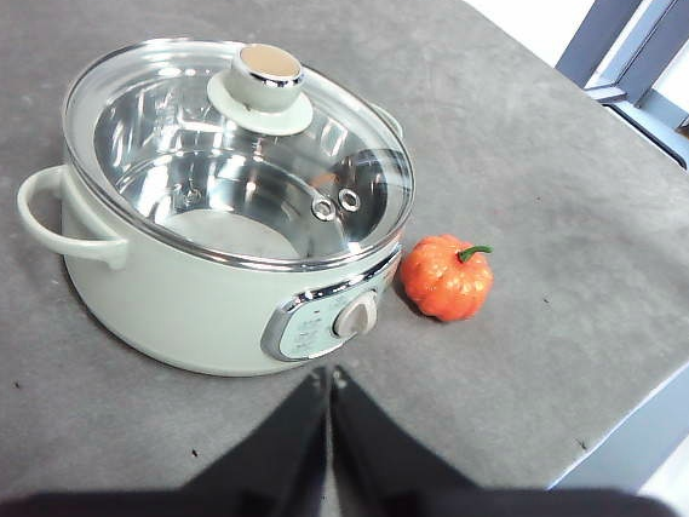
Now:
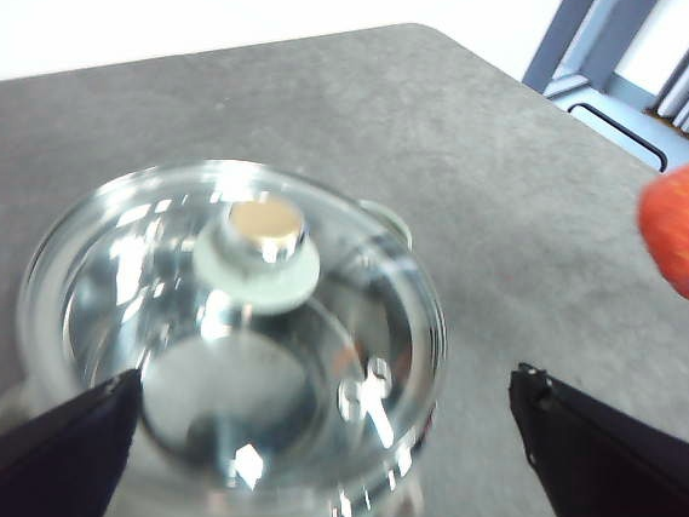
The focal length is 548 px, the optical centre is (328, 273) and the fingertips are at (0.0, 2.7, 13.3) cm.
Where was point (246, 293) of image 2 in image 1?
[248, 121]
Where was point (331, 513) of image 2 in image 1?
[296, 297]
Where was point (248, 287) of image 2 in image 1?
[250, 116]
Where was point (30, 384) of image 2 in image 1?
[67, 167]
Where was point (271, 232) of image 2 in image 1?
[273, 72]
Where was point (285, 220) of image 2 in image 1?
[286, 65]
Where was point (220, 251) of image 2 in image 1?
[231, 86]
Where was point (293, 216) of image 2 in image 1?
[293, 63]
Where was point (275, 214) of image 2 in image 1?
[278, 59]
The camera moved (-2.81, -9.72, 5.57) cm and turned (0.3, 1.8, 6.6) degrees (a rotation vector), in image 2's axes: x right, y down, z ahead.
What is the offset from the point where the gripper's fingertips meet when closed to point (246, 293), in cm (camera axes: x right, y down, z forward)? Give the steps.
Same point in image 1: (248, 121)
Lens distortion: small
Without the rotation = (248, 121) rotated by (-0.3, -1.8, -6.6) degrees = (214, 134)
Disparity in y = 134 - 293 = -159 px
Pixels from centre = 134 - 273 = -139 px
Depth = (focal length × move down - pixels from centre × move ahead) / disparity = (548 × (-9.72) - (-139) × 5.57) / (-159) = (-5326.56 - (-774.23)) / (-159) = -4552.33 / (-159) = 28.6 cm
Right of the camera = (x - centre x) × depth / focal length = (246 - 328) × 28.6 / 548 = -4.3 cm
Down from the camera = (y - centre y) × depth / focal length = (293 - 273) × 28.6 / 548 = 1.0 cm
Offset = (right, down, depth) - fingertips = (-4.3, 1.0, 28.6) - (0.0, 2.7, 13.3) = (-4.3, -1.7, 15.3) cm
Between the fingers? no
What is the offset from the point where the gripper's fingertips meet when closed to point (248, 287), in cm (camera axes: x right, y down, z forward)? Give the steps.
Same point in image 1: (250, 116)
Lens distortion: small
Without the rotation = (250, 116) rotated by (-0.3, -1.8, -6.6) degrees = (215, 129)
Disparity in y = 129 - 287 = -158 px
Pixels from centre = 129 - 273 = -144 px
Depth = (focal length × move down - pixels from centre × move ahead) / disparity = (548 × (-9.72) - (-144) × 5.57) / (-158) = (-5326.56 - (-802.08)) / (-158) = -4524.48 / (-158) = 28.6 cm
Right of the camera = (x - centre x) × depth / focal length = (248 - 328) × 28.6 / 548 = -4.2 cm
Down from the camera = (y - centre y) × depth / focal length = (287 - 273) × 28.6 / 548 = 0.7 cm
Offset = (right, down, depth) - fingertips = (-4.2, 0.7, 28.6) - (0.0, 2.7, 13.3) = (-4.2, -2.0, 15.3) cm
Between the fingers? no
